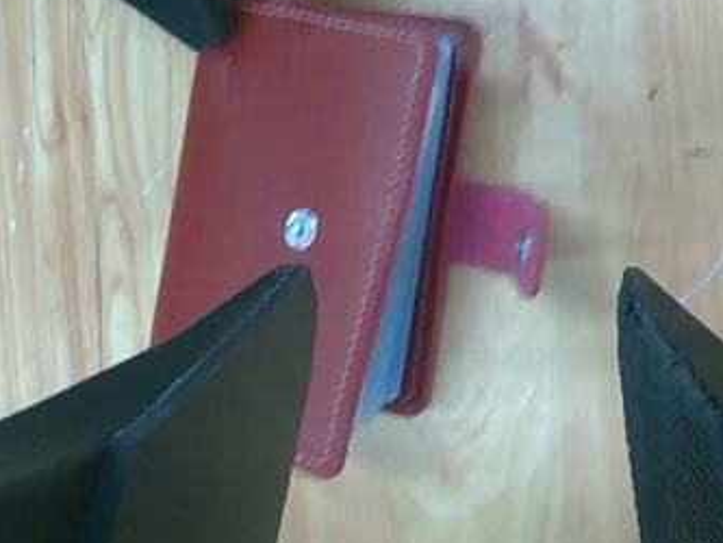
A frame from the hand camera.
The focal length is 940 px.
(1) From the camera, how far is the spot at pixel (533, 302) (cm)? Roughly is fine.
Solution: That's 24 cm.
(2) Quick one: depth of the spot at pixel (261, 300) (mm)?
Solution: About 129 mm.
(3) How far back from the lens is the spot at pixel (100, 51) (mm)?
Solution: About 278 mm from the camera.
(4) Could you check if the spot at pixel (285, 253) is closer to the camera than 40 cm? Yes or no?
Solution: yes
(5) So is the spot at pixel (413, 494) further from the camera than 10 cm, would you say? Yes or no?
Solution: yes
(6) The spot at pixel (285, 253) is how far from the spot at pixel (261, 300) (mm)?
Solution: The distance is about 97 mm.
